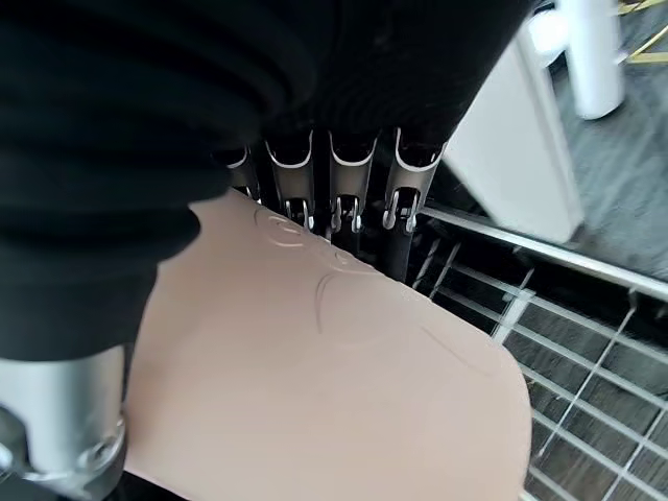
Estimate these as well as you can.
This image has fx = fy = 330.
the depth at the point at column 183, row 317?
It's about 78 millimeters away.
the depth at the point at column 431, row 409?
It's about 90 millimeters away.
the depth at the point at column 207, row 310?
It's about 80 millimeters away.
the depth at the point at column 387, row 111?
It's about 75 millimeters away.
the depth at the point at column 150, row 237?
It's about 52 millimeters away.
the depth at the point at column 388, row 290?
It's about 96 millimeters away.
